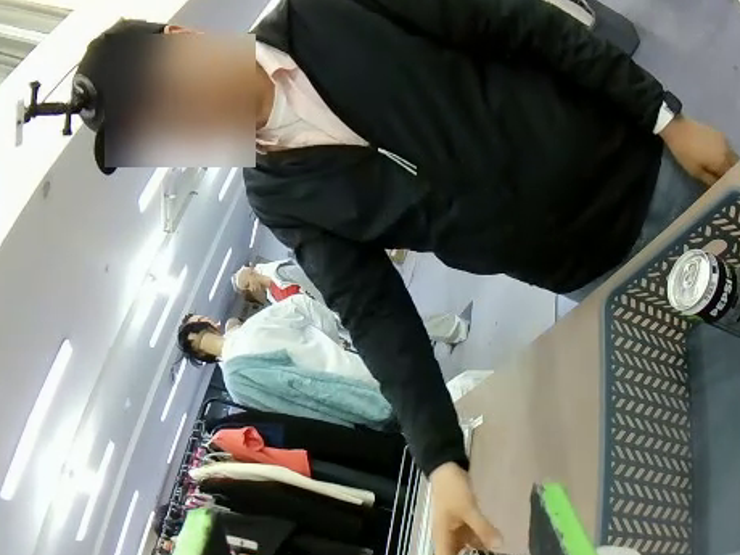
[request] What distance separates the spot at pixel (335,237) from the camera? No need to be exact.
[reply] about 85 centimeters
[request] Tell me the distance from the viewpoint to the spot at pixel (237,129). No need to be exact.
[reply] about 69 centimeters
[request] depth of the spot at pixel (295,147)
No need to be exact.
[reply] about 76 centimeters
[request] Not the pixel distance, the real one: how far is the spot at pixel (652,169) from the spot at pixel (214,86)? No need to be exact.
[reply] about 61 centimeters
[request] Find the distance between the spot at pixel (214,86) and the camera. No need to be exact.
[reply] about 66 centimeters
